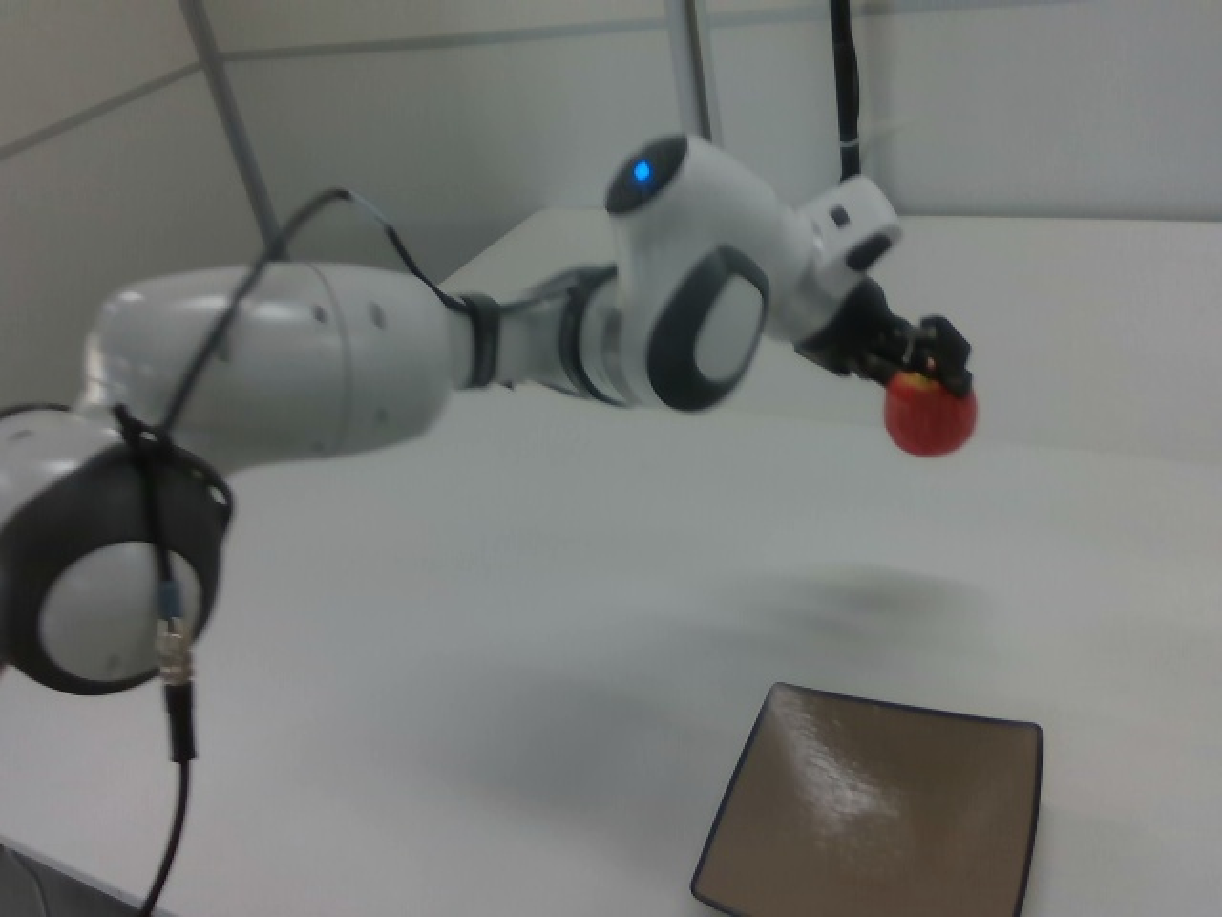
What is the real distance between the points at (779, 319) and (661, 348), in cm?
12.4
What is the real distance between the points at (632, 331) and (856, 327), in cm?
19.6
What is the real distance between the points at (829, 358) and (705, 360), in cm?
16.9
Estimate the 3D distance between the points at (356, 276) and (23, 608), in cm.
23.2
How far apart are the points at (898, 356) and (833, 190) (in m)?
0.14
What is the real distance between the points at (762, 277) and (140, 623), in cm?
44.9
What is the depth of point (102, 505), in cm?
51.0
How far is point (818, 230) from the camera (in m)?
0.82
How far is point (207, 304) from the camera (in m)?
0.57
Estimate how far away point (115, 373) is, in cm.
56.2
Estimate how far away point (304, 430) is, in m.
0.60
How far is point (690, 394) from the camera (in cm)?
75.7
